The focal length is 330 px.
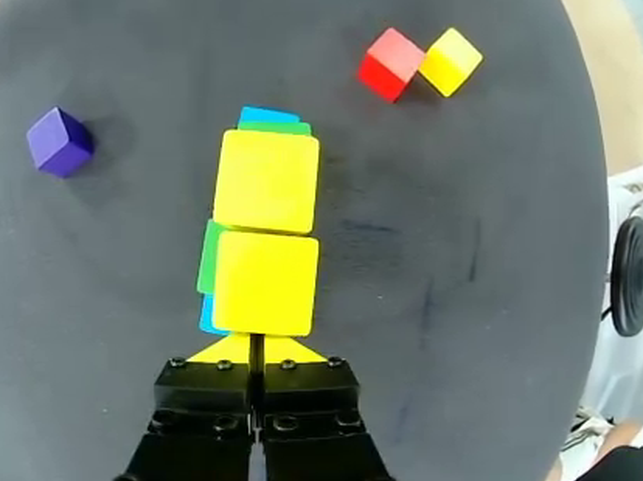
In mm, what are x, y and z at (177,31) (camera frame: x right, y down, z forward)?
(-96, -146, 179)

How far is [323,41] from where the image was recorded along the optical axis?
194 mm

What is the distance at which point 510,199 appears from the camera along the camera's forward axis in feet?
0.684

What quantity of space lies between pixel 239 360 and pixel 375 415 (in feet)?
0.465

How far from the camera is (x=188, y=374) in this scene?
75mm

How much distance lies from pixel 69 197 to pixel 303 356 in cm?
18.3

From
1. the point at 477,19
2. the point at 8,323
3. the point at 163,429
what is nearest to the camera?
the point at 163,429

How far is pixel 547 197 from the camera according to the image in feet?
0.705

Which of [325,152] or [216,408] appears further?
[325,152]

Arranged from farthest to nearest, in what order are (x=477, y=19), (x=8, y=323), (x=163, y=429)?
(x=477, y=19) → (x=8, y=323) → (x=163, y=429)

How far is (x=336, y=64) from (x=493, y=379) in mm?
246

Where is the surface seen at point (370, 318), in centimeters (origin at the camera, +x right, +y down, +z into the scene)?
(3.0, 4.6, 19.0)

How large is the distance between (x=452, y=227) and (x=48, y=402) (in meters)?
0.307

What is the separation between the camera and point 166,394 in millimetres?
68

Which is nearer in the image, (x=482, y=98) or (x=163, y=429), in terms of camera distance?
(x=163, y=429)

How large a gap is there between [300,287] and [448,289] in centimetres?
14.1

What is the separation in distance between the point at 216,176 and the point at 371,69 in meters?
0.116

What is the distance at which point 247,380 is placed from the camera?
0.251 feet

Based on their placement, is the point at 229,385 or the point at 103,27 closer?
the point at 229,385

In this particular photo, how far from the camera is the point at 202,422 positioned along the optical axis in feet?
0.216

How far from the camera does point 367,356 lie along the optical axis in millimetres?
189

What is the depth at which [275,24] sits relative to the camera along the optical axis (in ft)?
0.623

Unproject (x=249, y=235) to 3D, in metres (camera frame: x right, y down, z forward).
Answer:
(-0.019, -0.001, 0.086)
